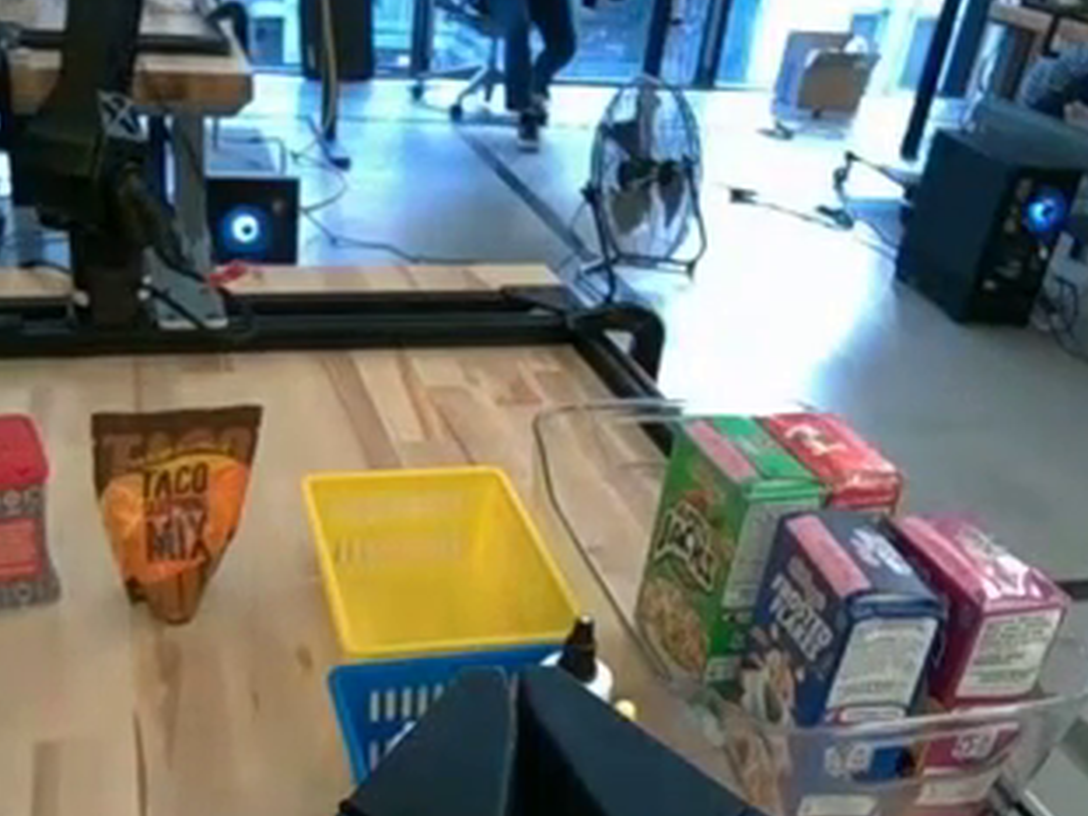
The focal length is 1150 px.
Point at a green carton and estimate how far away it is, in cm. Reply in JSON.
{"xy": [739, 485], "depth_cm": 49.7}
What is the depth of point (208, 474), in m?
0.556
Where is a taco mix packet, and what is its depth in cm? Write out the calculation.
Pixel: (173, 457)
Edges: (103, 520), (243, 512)
Apparent size = √((243 − 103)² + (520 − 512)²) = 140 px
Actual size ≈ 6.8 cm
Distance = focal length × actual size ÷ apparent size = 1150 × 6.8 ÷ 140 = 55.9 cm
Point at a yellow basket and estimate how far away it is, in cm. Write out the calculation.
Pixel: (439, 569)
Edges: (322, 568), (545, 549)
Apparent size = √((545 − 322)² + (568 − 549)²) = 224 px
Actual size ≈ 12.1 cm
Distance = focal length × actual size ÷ apparent size = 1150 × 12.1 ÷ 224 = 62.1 cm
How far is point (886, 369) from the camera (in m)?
3.033
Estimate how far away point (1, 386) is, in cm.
78.4
